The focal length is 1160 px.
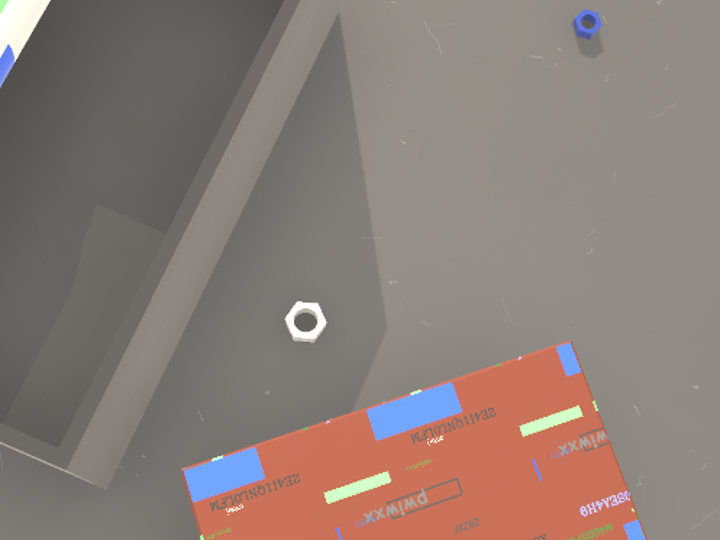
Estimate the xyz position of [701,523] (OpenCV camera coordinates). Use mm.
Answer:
(122, 90, 409)

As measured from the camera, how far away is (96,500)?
399 millimetres

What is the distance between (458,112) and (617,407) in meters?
0.127

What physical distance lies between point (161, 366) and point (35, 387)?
0.044 metres

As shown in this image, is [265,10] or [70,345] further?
[265,10]

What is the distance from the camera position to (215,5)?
1.464 ft

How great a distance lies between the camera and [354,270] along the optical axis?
425 mm

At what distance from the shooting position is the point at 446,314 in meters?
0.423

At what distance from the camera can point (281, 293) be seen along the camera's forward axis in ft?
1.383

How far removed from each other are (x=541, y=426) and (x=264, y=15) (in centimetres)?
20.0

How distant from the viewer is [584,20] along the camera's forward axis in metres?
0.457

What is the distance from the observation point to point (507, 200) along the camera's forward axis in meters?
0.436

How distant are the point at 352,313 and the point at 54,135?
12.8cm

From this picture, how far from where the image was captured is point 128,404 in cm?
37.4

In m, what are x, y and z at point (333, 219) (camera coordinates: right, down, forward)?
(-0.010, -0.019, 0.430)
